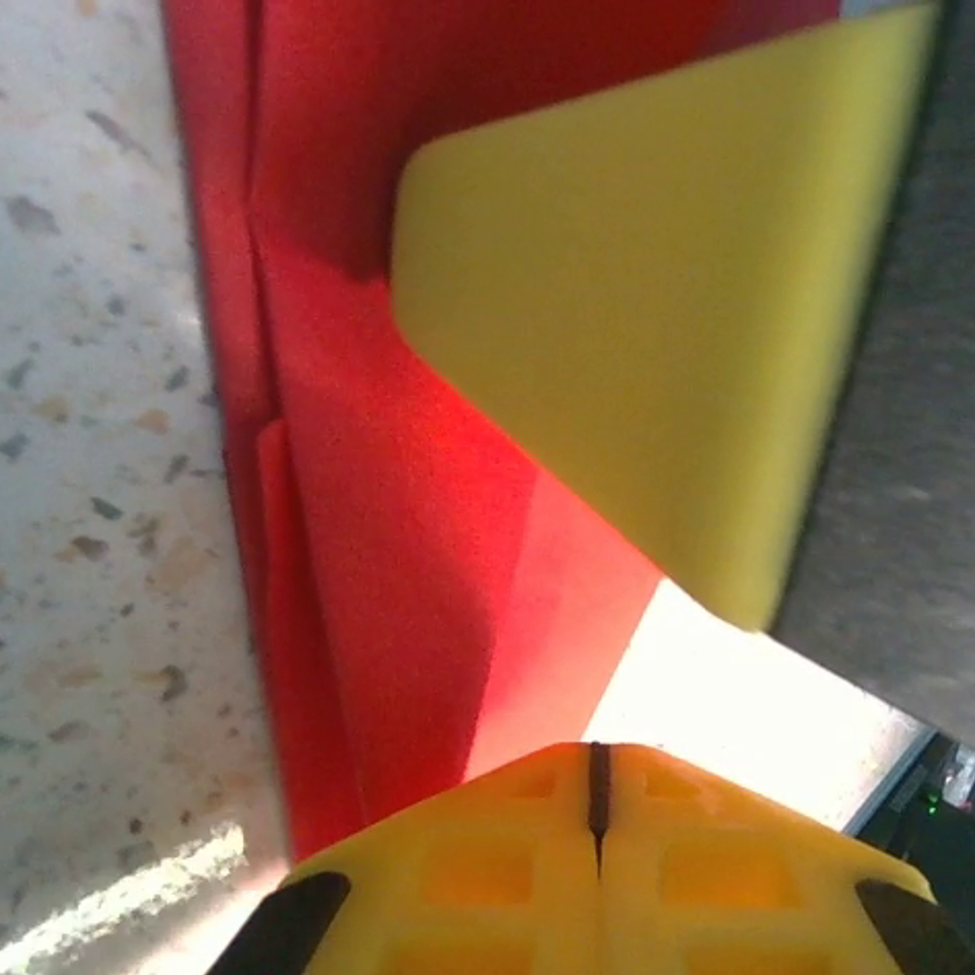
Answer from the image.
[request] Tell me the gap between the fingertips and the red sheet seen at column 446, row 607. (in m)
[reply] 0.028 m
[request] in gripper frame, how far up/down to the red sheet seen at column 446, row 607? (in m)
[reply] up by 0.021 m
